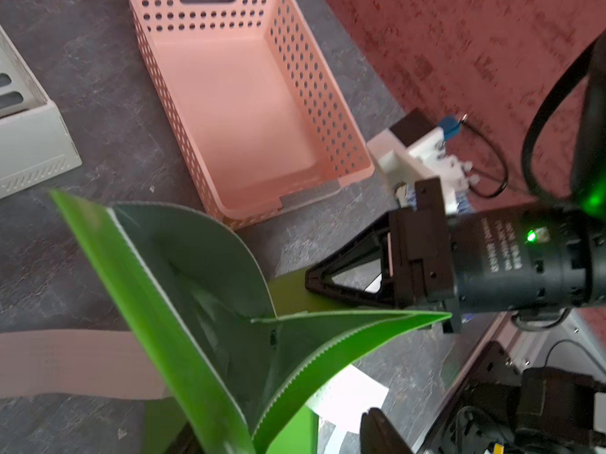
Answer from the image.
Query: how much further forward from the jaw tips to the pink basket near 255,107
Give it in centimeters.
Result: About 41.9 cm, forward only.
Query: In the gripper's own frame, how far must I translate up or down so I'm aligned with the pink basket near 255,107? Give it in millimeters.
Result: Move 63 mm up.
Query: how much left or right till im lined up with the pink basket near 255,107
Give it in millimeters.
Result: Something like 45 mm to the left.
